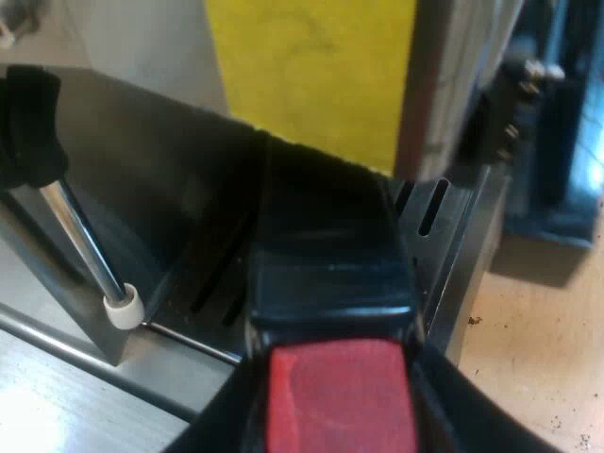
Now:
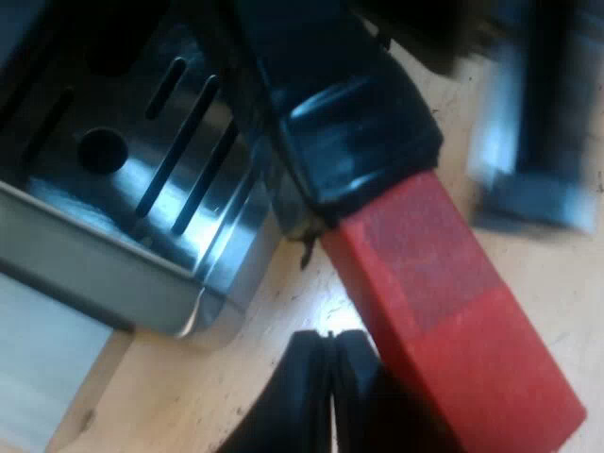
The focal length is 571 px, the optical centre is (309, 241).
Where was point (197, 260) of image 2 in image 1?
hidden
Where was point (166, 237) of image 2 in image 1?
hidden
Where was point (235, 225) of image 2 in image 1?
hidden
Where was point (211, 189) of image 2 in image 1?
hidden
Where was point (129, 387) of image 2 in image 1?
out of view
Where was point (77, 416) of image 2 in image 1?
out of view
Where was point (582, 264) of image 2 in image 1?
out of view
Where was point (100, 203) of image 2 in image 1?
hidden
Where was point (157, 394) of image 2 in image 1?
out of view
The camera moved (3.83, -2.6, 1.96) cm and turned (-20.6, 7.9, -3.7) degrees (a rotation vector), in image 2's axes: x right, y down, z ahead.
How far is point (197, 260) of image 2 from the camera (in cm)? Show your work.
Match in image 1: hidden, so can't triangulate
Depth by eye ≈ 22.2 cm
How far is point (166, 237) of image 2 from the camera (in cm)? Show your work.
Match in image 1: hidden, so can't triangulate
Depth by eye ≈ 22.1 cm
